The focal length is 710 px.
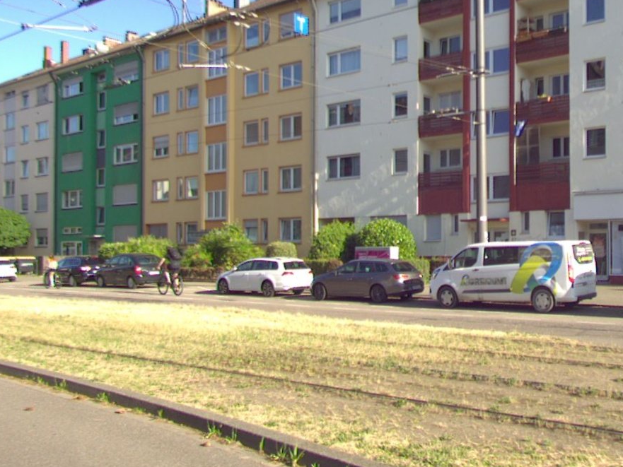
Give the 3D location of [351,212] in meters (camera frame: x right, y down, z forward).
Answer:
(2.18, -1.10, 37.12)

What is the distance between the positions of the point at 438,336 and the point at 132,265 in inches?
1038

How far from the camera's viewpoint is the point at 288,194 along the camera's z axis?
40.6 m

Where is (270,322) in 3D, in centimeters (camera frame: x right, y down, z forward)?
(-64, 143, 1197)

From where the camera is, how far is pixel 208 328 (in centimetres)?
1150

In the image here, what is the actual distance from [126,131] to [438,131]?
26870mm

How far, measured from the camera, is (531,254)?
19380 mm

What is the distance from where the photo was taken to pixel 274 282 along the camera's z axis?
27.3 metres

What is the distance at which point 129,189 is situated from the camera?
52.4 meters

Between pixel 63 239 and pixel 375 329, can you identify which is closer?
pixel 375 329

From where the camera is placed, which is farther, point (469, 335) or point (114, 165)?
point (114, 165)

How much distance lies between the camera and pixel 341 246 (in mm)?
33587

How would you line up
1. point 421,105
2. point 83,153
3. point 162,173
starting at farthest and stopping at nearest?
point 83,153 → point 162,173 → point 421,105

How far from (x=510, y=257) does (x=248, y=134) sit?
85.7 ft

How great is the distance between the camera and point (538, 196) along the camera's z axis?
29.3 metres

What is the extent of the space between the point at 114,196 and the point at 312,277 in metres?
31.5

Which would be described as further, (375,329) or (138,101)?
(138,101)

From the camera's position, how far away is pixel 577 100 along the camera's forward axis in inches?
1104

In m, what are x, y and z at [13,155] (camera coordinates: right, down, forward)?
(-25.34, -6.60, 66.78)

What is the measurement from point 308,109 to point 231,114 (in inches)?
255

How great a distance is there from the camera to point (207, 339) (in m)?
10.1

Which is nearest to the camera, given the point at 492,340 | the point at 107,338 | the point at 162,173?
the point at 492,340

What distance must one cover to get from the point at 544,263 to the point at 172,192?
110 ft
